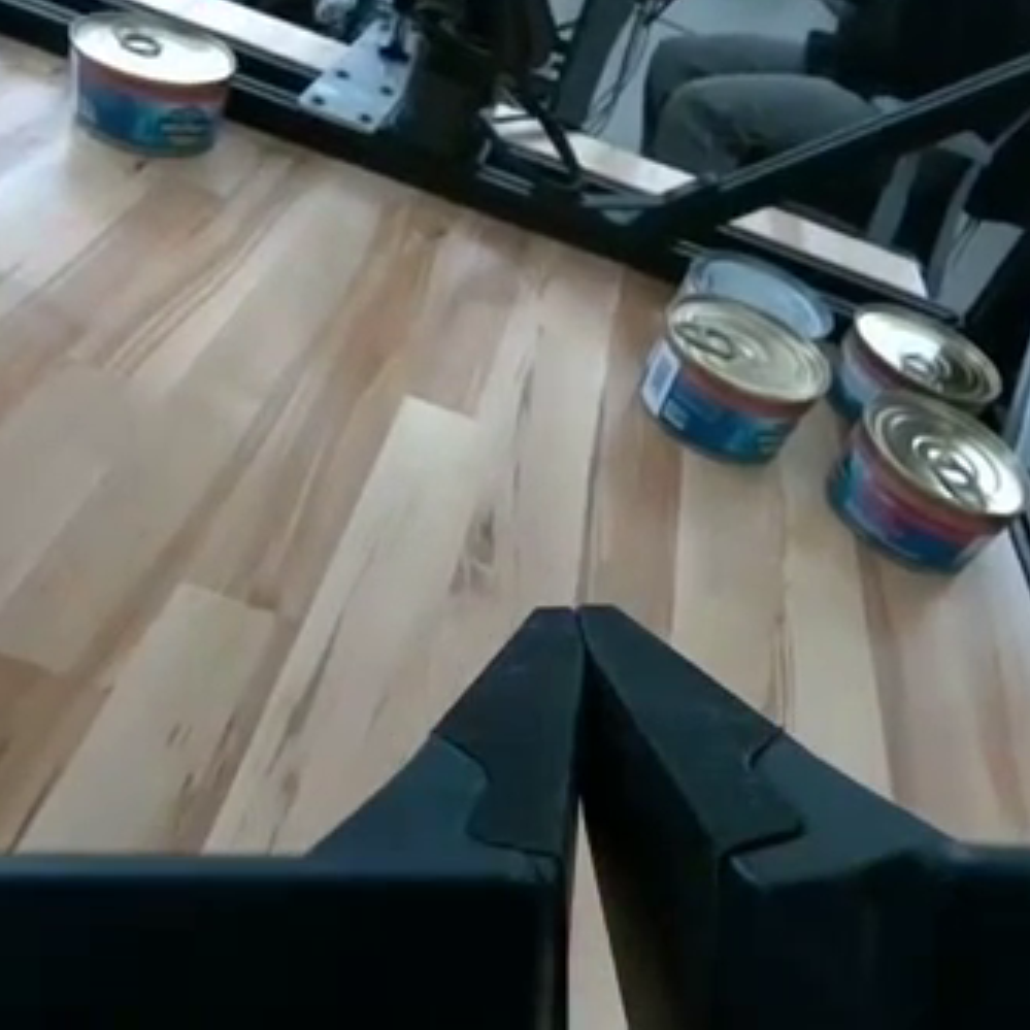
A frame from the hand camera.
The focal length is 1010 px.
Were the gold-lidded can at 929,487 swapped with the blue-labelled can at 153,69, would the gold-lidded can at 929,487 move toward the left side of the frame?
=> yes
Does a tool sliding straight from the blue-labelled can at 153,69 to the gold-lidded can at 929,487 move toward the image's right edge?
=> yes
